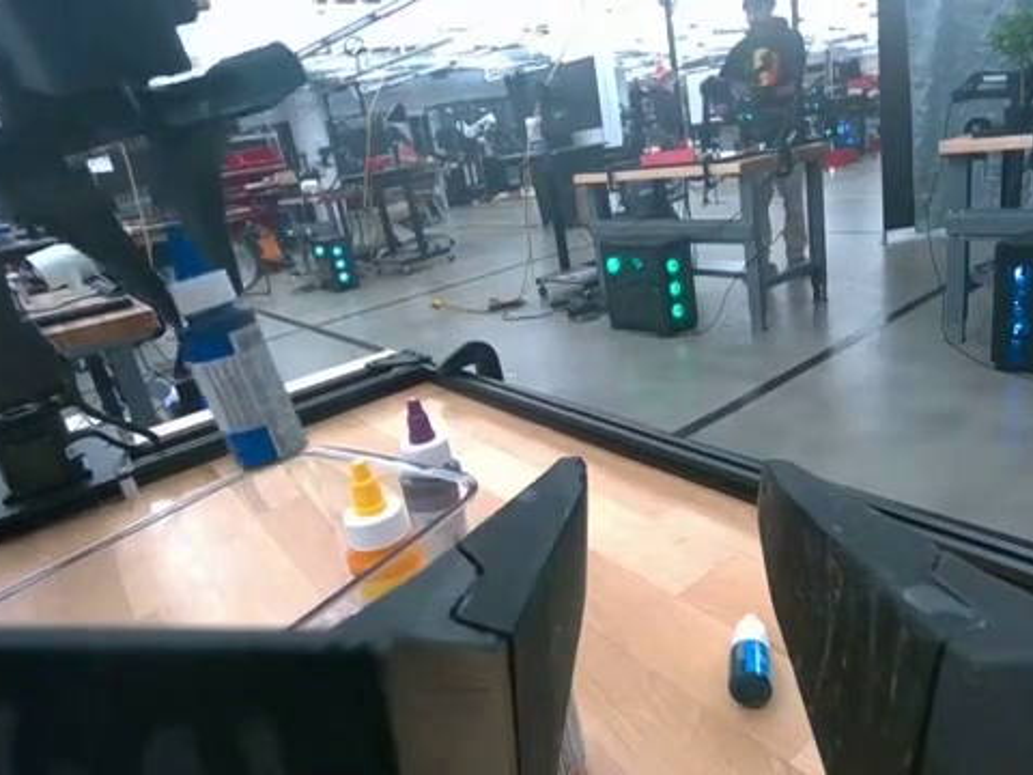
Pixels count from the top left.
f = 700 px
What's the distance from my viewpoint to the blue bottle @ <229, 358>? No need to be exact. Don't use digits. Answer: thirty-three centimetres
